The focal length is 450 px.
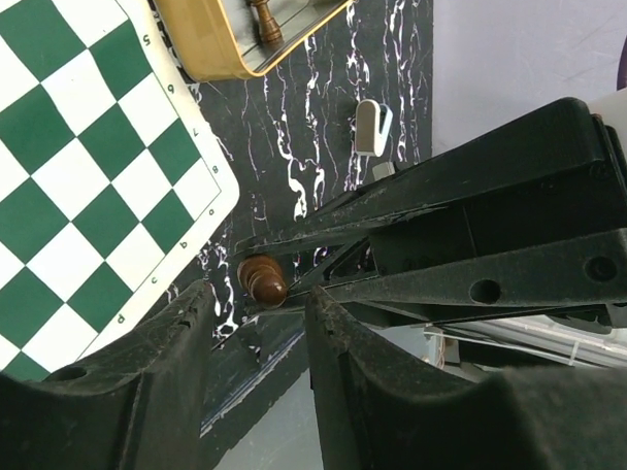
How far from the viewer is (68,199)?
0.259 metres

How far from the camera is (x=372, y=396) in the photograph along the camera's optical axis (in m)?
0.062

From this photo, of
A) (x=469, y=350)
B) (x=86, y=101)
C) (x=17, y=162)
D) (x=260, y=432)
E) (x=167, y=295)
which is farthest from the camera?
(x=469, y=350)

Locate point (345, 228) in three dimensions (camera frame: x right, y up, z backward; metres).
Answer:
(0.011, 0.002, -0.161)

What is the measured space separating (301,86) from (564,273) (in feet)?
1.134

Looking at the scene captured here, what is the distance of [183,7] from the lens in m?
0.280

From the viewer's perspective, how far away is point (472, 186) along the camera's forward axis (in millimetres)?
158

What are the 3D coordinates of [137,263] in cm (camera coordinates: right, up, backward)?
(-12.7, -2.1, -31.0)

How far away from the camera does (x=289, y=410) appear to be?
52.5 centimetres

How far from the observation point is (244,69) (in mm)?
294

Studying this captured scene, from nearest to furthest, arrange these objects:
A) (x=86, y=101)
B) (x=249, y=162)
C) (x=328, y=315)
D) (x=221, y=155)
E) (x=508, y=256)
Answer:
(x=328, y=315)
(x=508, y=256)
(x=86, y=101)
(x=221, y=155)
(x=249, y=162)

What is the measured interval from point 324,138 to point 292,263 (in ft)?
0.460

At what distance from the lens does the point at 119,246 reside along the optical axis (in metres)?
0.295

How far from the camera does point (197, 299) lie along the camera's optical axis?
11.8cm

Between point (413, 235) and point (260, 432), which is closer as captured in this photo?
point (413, 235)

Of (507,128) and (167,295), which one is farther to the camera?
(167,295)

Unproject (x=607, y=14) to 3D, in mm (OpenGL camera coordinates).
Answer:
(372, 280, -607)

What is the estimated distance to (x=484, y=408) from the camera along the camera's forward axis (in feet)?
0.123

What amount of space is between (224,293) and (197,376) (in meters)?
0.291

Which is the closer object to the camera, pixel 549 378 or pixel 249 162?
pixel 549 378

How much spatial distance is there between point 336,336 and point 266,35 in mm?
331

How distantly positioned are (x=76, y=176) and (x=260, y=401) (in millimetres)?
312
